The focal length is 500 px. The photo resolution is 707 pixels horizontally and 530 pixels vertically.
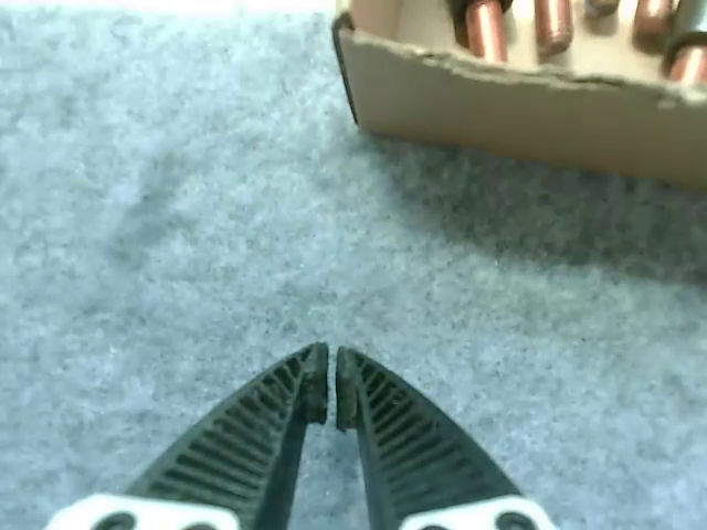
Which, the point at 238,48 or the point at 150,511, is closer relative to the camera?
the point at 150,511

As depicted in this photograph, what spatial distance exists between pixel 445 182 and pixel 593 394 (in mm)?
70

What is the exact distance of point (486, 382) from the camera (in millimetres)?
135

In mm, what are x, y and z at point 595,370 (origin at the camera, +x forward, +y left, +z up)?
(134, -61, -28)

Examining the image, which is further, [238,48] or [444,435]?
[238,48]

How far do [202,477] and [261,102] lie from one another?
0.359 ft

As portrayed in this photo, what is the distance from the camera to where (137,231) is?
0.487 ft

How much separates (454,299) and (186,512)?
0.089 m

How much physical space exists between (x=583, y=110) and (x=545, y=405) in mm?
76

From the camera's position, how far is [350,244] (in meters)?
0.143

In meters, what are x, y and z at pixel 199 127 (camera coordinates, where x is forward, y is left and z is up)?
(0.152, 0.051, 0.042)

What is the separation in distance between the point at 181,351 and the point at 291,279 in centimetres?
3.7

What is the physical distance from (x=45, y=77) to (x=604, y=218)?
0.176 meters

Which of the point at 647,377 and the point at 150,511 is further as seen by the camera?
the point at 647,377

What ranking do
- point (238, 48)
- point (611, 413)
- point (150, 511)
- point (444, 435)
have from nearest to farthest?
point (150, 511) → point (444, 435) → point (611, 413) → point (238, 48)

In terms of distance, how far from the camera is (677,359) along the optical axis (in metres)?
0.133

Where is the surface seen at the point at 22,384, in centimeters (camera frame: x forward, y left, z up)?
(14.4, 9.9, -3.5)

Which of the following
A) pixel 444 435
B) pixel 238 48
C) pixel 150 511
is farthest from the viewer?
pixel 238 48

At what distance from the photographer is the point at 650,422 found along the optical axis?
5.16 inches

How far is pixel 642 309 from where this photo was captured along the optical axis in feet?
0.444

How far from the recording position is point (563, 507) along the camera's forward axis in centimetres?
13.0

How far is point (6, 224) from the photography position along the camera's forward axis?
152mm

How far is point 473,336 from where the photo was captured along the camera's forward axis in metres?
0.137
